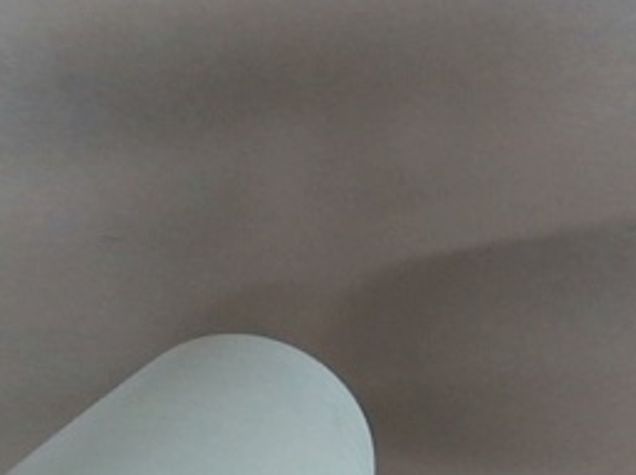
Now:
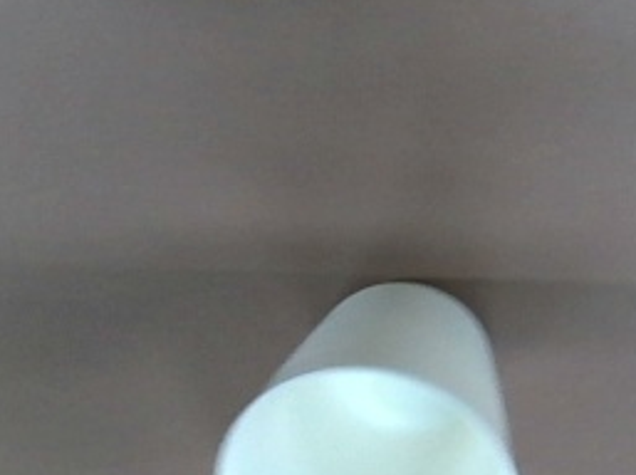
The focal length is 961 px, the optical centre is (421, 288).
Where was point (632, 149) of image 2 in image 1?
out of view
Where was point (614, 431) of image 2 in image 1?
out of view
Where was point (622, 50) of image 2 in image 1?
out of view
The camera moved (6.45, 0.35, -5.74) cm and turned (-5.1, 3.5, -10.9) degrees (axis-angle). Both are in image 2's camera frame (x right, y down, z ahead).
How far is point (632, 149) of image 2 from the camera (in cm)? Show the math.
In image 1: out of view, so can't triangulate
Depth ≈ 27.9 cm
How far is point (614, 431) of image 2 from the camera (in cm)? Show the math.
In image 1: out of view, so can't triangulate
Depth ≈ 31.5 cm
